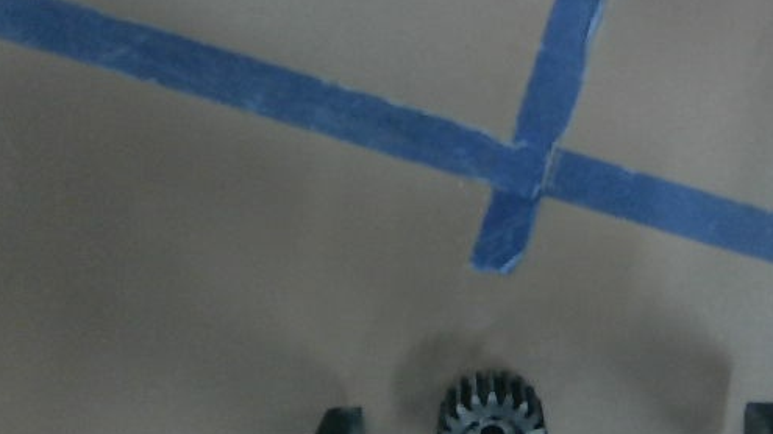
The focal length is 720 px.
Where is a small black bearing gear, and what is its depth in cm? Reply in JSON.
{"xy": [492, 428], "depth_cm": 14.6}
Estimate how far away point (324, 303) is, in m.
0.14
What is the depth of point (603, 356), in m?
0.15
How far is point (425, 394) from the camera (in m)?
0.15
